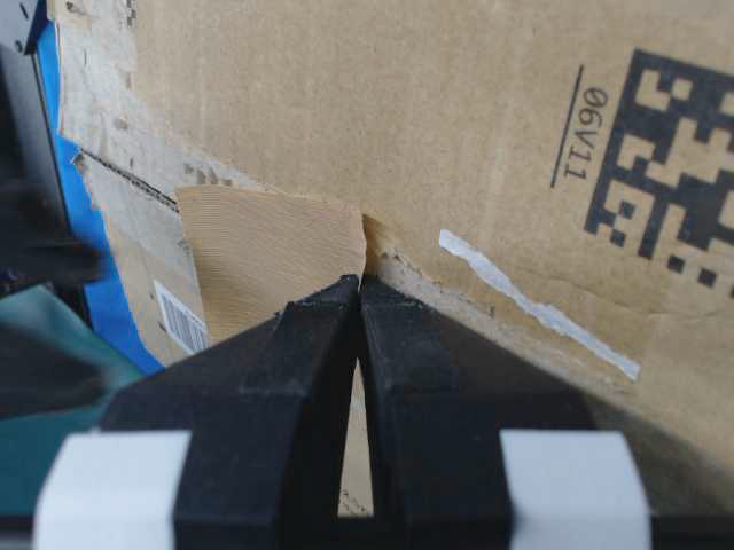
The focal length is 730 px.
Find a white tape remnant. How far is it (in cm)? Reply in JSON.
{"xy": [564, 325], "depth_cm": 9.5}
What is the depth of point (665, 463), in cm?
9.1
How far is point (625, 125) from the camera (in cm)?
8.1
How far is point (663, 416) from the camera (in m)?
0.088
